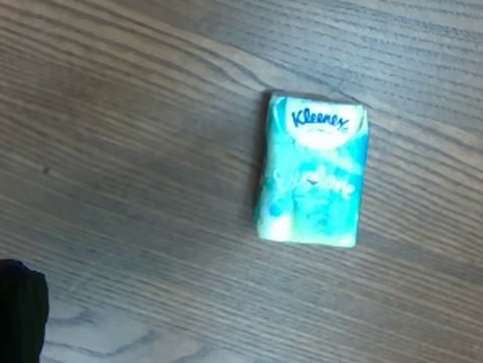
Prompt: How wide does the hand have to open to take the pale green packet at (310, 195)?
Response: 4.9 centimetres

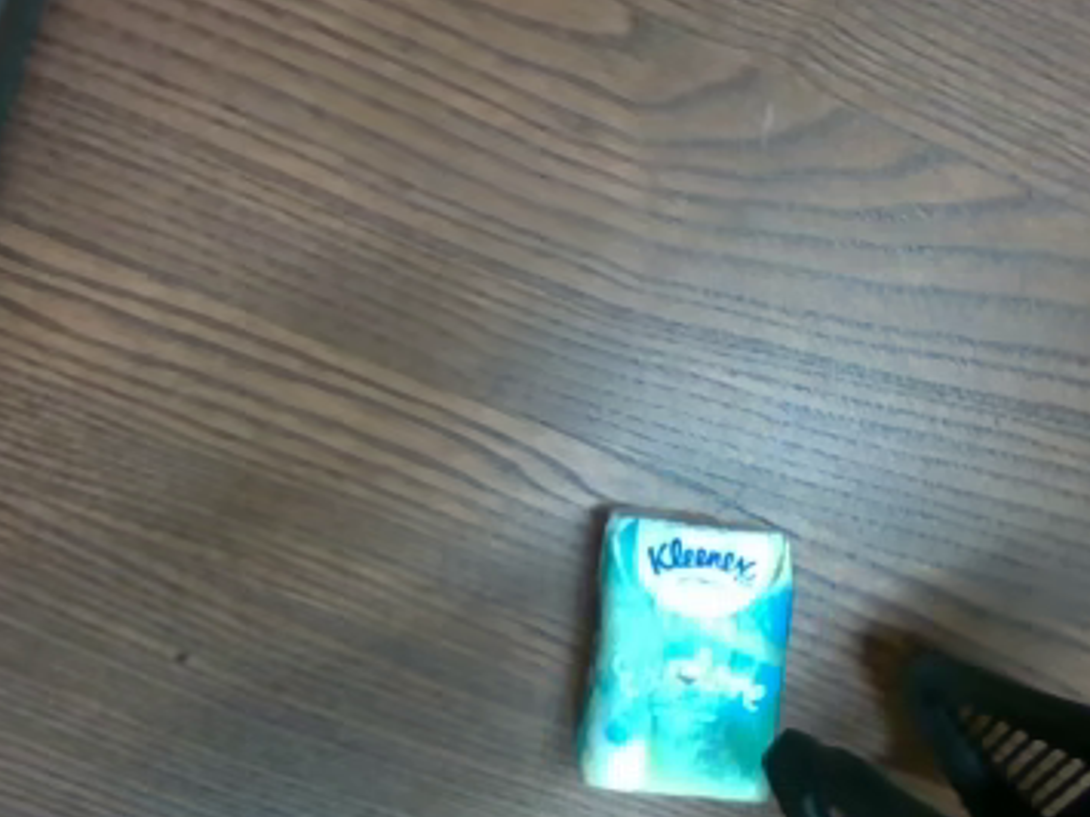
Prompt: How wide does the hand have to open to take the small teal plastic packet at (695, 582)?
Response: 5.0 centimetres

